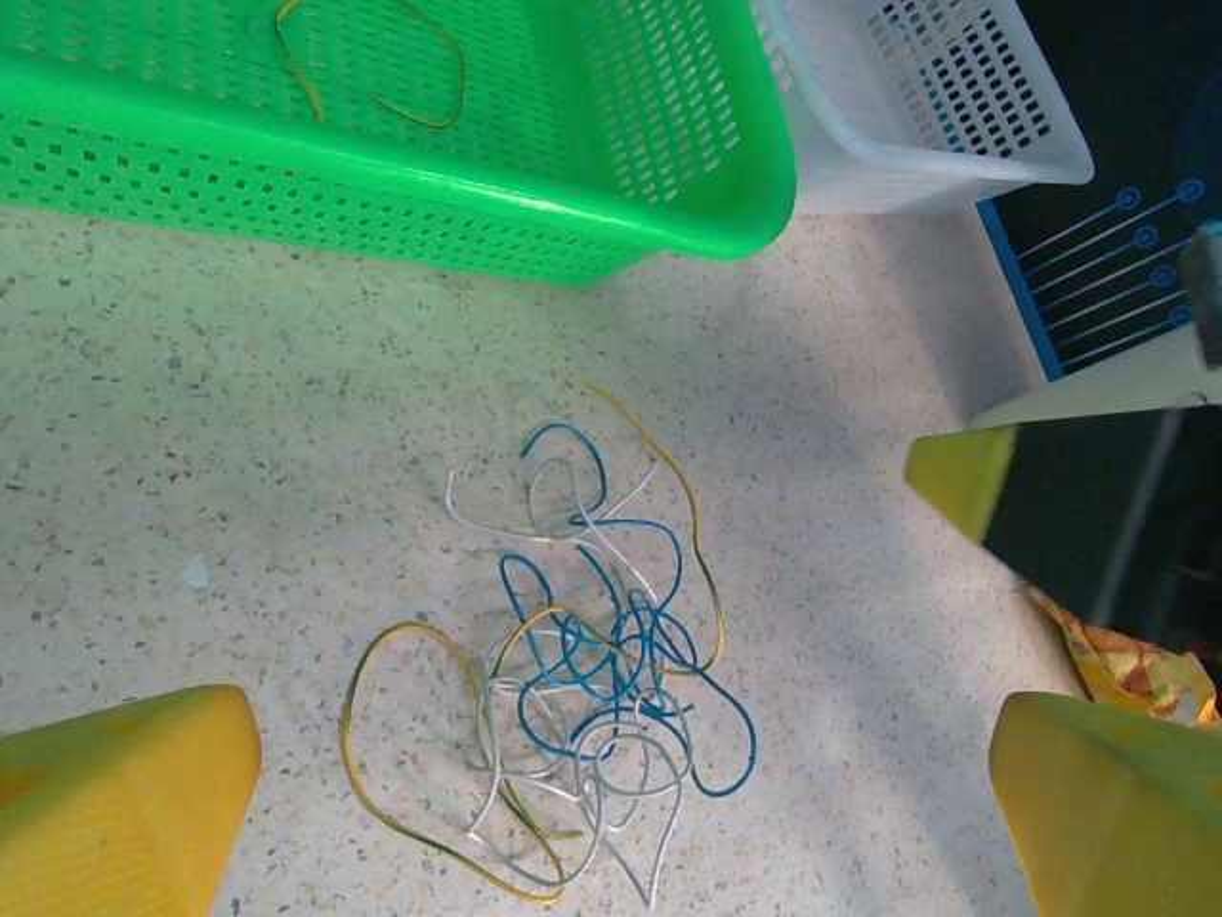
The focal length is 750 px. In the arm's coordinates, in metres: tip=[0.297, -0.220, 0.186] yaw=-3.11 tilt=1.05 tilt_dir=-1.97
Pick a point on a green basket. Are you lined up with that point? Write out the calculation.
Green basket: pixel (617, 134)
Where the gripper would land if lowered straight down: (289, 768)
Offset right in the picture ≈ 0.096 m
Offset up in the picture ≈ 0.295 m
Picture right, in the arm's axes = (cos(yaw), sin(yaw)) = (cos(-3.11), sin(-3.11)) = (-1.000, -0.032)
Picture up, in the arm's axes = (-sin(yaw), cos(yaw)) = (0.032, -1.000)
Move = offset right × picture right + offset up × picture up = 0.096 × (-1.000, -0.032) + 0.295 × (0.032, -1.000) = (-0.087, -0.298) m
Goal = tip + move = (0.297, -0.220) + (-0.087, -0.298) = (0.210, -0.518) m
Distance to move = √((-0.087)² + (-0.298)²) = 0.310 m
Lined up (within 0.02 m)? 0.310 ≥ 0.02, so no
